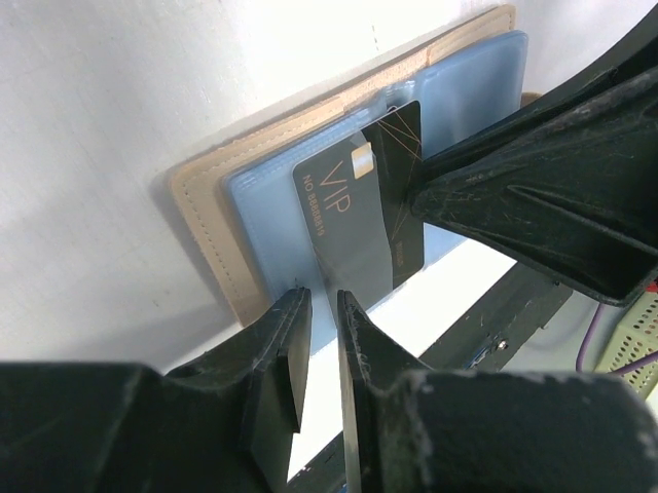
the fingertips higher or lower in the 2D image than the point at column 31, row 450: higher
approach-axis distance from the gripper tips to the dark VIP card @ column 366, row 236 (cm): 2
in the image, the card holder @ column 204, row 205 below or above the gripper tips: above
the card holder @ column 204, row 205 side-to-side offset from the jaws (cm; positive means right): -3
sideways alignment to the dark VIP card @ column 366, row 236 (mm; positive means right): +17
